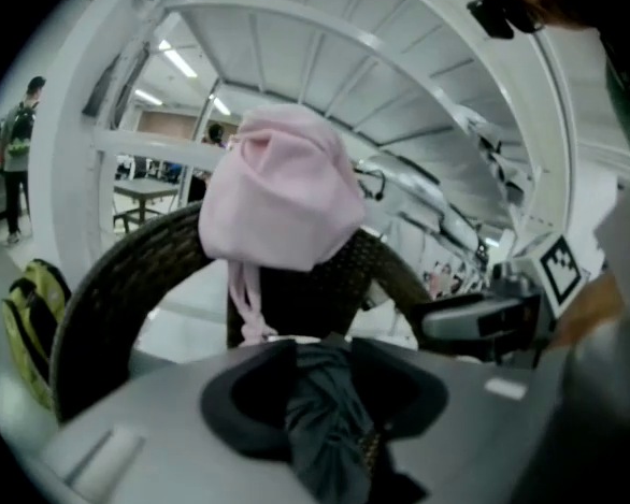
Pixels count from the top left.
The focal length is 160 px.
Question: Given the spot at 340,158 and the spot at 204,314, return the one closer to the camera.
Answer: The spot at 340,158 sits closer.

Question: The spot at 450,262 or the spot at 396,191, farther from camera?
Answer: The spot at 450,262 is deeper.

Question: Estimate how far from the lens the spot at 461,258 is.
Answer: The camera is 530 mm from the spot at 461,258.

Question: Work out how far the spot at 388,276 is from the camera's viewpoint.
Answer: Depth: 319 mm.

